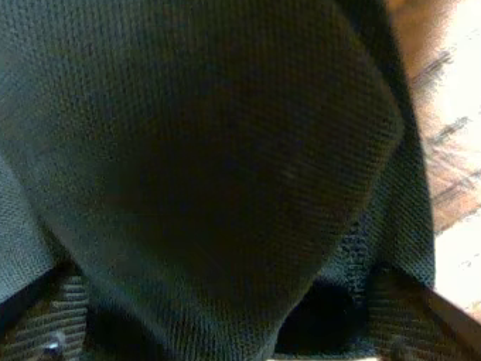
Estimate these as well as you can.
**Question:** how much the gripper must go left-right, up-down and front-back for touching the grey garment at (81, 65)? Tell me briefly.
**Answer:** The move is 2.3cm left, 4.8cm up and 0.0cm back.

